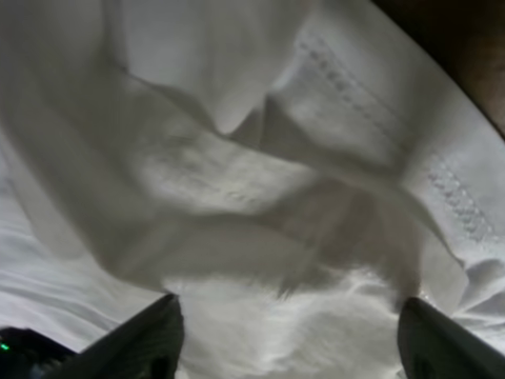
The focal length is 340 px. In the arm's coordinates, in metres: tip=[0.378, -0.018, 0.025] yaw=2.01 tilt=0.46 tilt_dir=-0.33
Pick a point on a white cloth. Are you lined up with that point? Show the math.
White cloth: at (234, 147)
Spot straight below the gripper: (315, 245)
Gap right in the picture ~ -0.027 m
Gap up in the picture ~ 0.030 m
Picture right, in the arm's axes = (cos(yaw), sin(yaw)) = (cos(2.01), sin(2.01)) = (-0.425, 0.905)
Picture up, in the arm's axes = (-sin(yaw), cos(yaw)) = (-0.905, -0.425)
Move = gap right * picture right + gap up * picture up = -0.027 * (-0.425, 0.905) + 0.030 * (-0.905, -0.425) = (-0.016, -0.037) m
Goal = tip + move = (0.378, -0.018) + (-0.016, -0.037) = (0.362, -0.055) m
Length of the move = sqrt((-0.016)**2 + (-0.037)**2) = 0.040 m
Lined up (within 0.02 m)? 0.040 >= 0.02, so no
